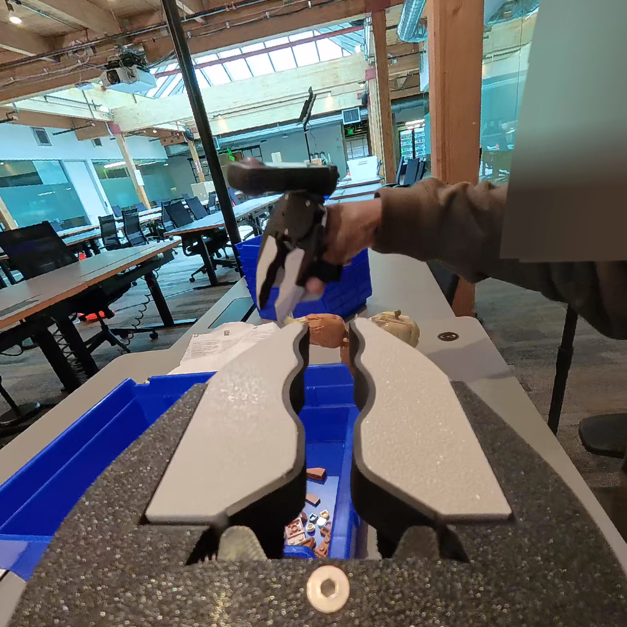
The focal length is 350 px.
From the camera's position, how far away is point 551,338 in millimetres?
2038

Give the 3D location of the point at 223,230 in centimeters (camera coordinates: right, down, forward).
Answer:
(-119.9, -106.2, 492.9)

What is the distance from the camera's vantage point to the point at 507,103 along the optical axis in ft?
13.368

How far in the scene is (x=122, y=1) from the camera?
527.3cm

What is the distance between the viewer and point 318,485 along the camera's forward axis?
1.156 ft

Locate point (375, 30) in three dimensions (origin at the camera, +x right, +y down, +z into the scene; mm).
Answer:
(878, -3881, 5310)

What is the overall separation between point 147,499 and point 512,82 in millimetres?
5136

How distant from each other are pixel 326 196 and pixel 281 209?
5.6 cm

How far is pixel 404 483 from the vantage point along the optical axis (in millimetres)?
64

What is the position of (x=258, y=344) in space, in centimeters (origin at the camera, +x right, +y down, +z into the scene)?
(-1.7, 1.1, 11.1)

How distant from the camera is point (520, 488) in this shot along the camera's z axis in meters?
0.062

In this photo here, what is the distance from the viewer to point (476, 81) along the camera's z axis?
1.471 metres

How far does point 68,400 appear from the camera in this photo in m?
0.643

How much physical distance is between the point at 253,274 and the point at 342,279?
0.258m

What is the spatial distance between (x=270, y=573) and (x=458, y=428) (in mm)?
50

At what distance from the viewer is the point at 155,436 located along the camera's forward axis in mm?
79

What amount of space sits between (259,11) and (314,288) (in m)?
6.562

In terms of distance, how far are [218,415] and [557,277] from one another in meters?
0.449
